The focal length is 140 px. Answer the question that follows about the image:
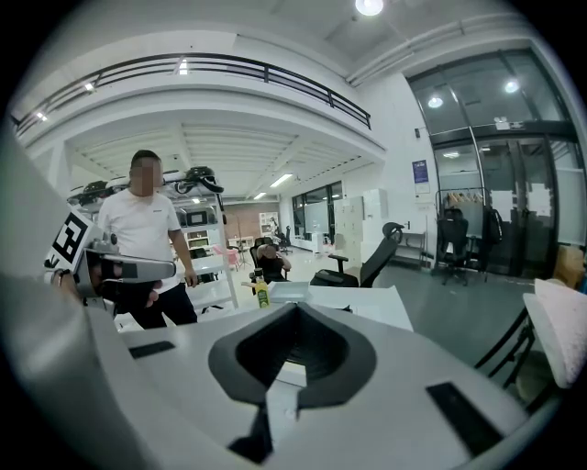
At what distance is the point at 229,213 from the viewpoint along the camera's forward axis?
542.2cm

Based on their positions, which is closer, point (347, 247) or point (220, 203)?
point (220, 203)

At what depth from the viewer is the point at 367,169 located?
306.1cm

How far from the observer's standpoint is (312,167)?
12.440 ft

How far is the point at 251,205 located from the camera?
5.743m

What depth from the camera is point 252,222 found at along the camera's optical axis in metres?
5.765

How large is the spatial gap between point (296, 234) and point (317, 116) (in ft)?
15.671

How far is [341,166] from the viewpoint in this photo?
3643 mm

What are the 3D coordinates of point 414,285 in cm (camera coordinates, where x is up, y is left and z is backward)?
(-77.1, -184.4, -173.5)

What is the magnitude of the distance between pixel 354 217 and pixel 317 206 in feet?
7.524

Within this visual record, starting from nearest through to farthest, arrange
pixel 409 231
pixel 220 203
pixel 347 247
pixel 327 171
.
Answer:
pixel 220 203 < pixel 409 231 < pixel 347 247 < pixel 327 171

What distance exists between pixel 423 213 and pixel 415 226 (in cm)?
30.6

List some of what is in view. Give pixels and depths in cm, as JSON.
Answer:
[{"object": "yellow bottle", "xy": [261, 293], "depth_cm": 51.3}]

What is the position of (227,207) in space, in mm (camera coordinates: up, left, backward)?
(1223, 2899, -5380)

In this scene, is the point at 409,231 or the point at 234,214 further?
the point at 234,214

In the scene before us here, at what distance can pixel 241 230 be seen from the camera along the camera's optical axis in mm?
5638

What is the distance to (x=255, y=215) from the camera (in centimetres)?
579.9

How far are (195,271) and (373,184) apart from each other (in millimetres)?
3737
